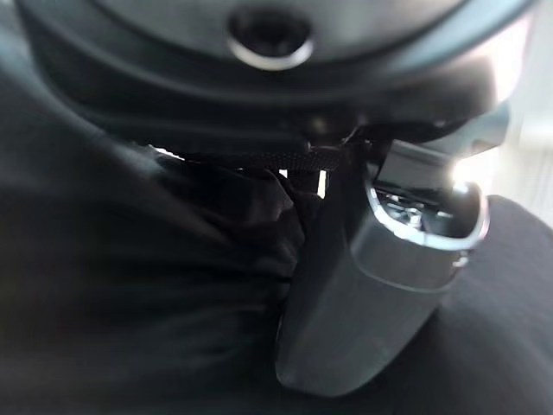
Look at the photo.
Q: Could you estimate how far the spot at (211,150) is from the camera?
A: About 70 mm.
Q: Let me know the depth of the spot at (153,143).
A: About 69 mm.
Q: Determine whether the spot at (126,73) is positioned farther from the camera than the spot at (359,384).
A: No.
